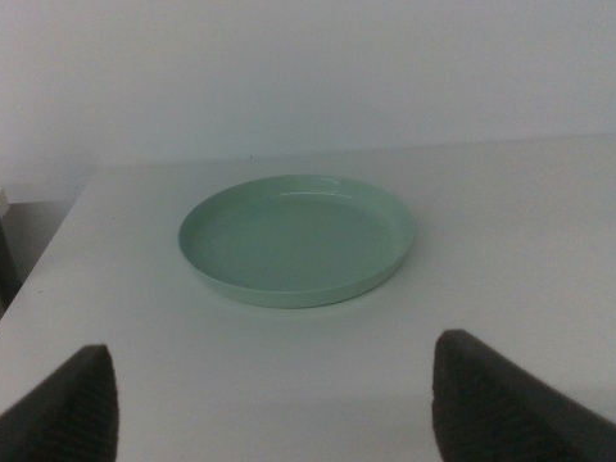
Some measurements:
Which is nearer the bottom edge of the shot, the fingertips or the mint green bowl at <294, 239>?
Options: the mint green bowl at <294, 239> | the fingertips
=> the fingertips
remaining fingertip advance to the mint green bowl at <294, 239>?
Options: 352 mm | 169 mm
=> 352 mm
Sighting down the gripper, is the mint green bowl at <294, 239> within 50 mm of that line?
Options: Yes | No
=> No
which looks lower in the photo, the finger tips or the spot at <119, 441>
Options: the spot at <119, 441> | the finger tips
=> the spot at <119, 441>
